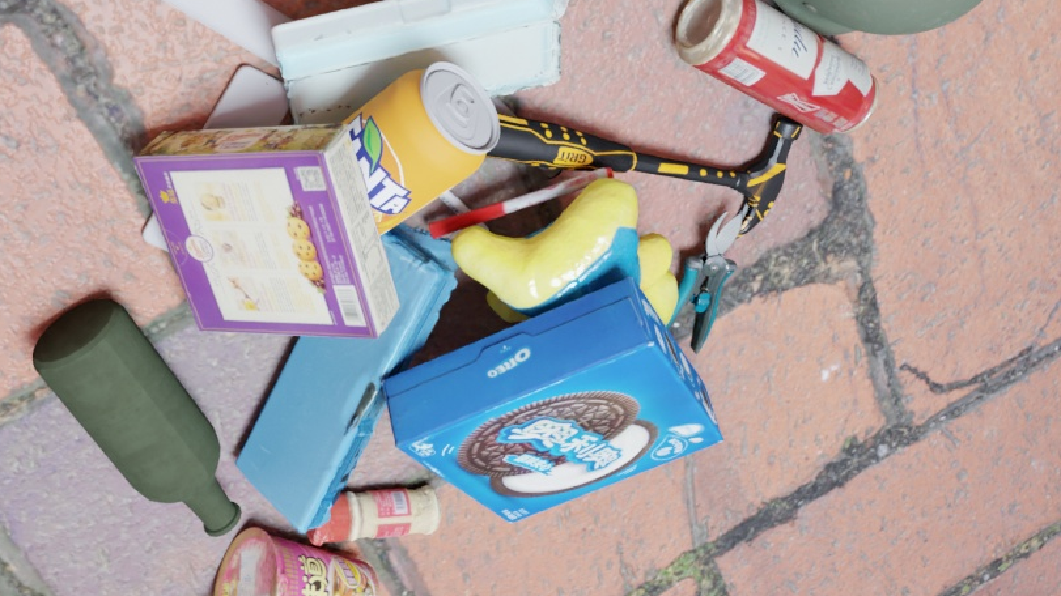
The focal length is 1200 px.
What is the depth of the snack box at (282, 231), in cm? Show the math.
Edges: (135, 158), (392, 318)
Actual size: about 20.2 cm
Apparent size = sqrt((392 - 135)^2 + (318 - 158)^2) = 303 px
Distance = focal length * actual size / apparent size = 1200 * 20.2 / 303 = 80.0 cm
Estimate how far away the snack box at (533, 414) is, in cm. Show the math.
Edges: (397, 447), (671, 332)
Actual size: about 22.5 cm
Apparent size = sqrt((671 - 397)^2 + (447 - 332)^2) = 297 px
Distance = focal length * actual size / apparent size = 1200 * 22.5 / 297 = 90.9 cm
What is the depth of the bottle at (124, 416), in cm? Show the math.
Edges: (59, 314), (231, 530)
Actual size: about 20.0 cm
Apparent size = sqrt((231 - 59)^2 + (530 - 314)^2) = 276 px
Distance = focal length * actual size / apparent size = 1200 * 20.0 / 276 = 87.0 cm
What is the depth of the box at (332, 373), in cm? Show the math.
Edges: (424, 232), (271, 505)
Actual size: about 24.1 cm
Apparent size = sqrt((424 - 271)^2 + (505 - 232)^2) = 313 px
Distance = focal length * actual size / apparent size = 1200 * 24.1 / 313 = 92.4 cm
